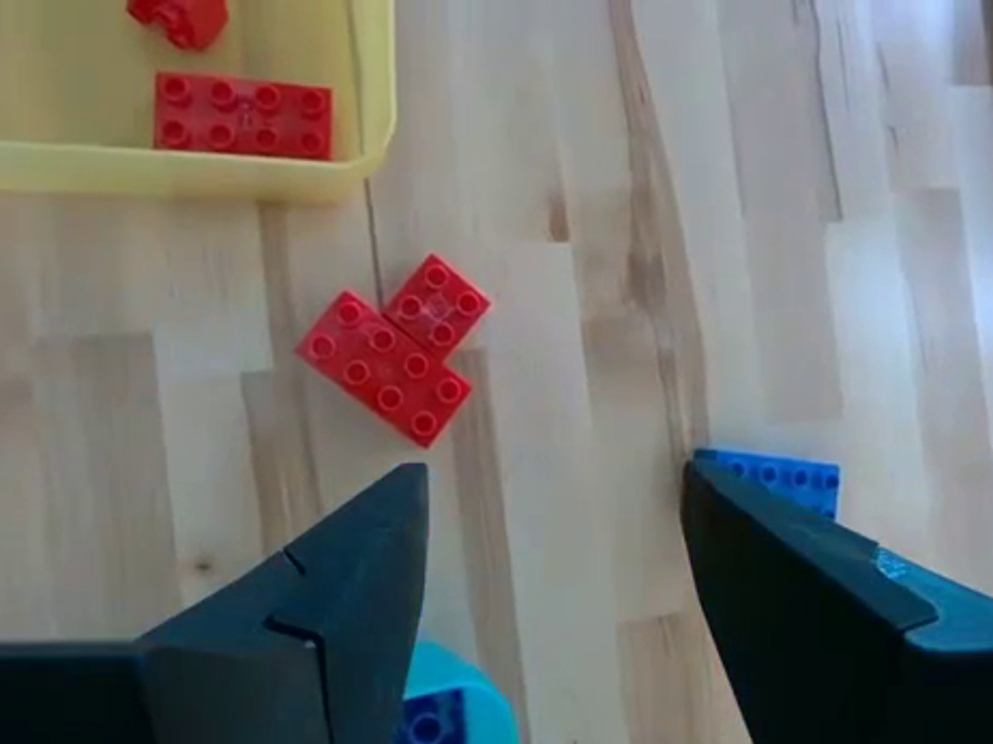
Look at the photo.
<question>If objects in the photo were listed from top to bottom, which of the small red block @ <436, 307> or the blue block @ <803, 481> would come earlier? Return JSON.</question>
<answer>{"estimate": "the small red block"}</answer>
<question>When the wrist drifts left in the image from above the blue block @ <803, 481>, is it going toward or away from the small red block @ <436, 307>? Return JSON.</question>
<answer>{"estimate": "toward"}</answer>
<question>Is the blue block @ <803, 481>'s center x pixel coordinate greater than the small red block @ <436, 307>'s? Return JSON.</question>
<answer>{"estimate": "yes"}</answer>
